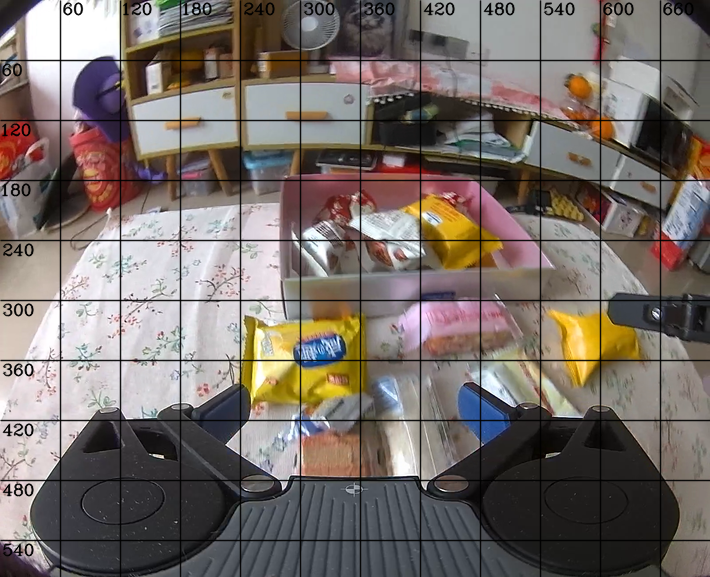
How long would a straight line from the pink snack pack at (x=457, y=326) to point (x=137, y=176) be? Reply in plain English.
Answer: I'd say 129.9 cm.
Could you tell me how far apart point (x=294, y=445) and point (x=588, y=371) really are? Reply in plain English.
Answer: My estimate is 23.6 cm.
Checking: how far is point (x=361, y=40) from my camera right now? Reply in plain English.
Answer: I'd say 87.2 cm.
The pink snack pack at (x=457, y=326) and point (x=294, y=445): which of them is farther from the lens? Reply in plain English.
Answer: The pink snack pack at (x=457, y=326) sits farther back.
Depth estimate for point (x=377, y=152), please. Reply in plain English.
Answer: I'd say 100.5 cm.
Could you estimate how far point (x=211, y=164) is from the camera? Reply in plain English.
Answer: I'd say 96.8 cm.
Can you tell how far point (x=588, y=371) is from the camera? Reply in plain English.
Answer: Its depth is about 22.2 cm.
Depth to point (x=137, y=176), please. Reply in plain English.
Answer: I'd say 100.1 cm.
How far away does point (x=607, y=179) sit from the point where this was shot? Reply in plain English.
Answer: The camera is 98.1 cm from point (x=607, y=179).
